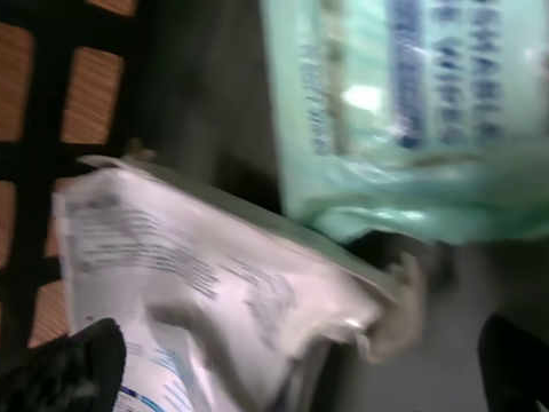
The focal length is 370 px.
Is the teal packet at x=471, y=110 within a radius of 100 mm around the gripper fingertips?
yes

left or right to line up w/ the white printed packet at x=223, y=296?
Left, that's it.

